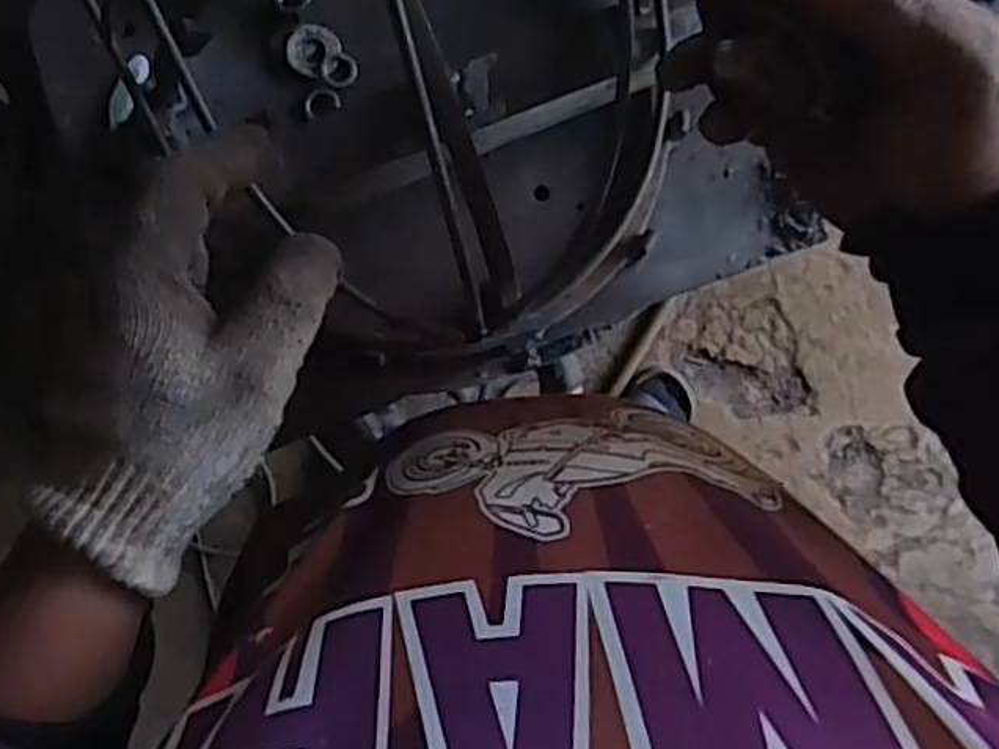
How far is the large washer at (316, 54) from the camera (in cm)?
46.4
